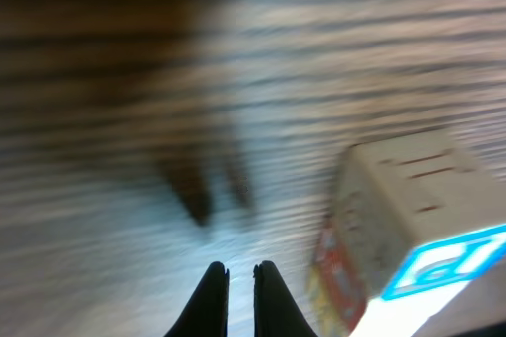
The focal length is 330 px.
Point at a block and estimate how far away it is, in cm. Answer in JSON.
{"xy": [428, 219], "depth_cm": 6.8}
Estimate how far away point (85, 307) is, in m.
0.112
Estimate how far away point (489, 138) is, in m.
0.096
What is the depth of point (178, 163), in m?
0.074
